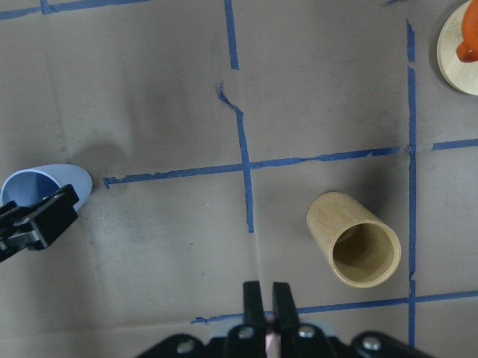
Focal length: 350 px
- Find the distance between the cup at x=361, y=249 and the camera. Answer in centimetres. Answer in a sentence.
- It's about 47.1 cm away.
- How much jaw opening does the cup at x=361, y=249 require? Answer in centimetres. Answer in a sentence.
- My estimate is 7.3 cm.
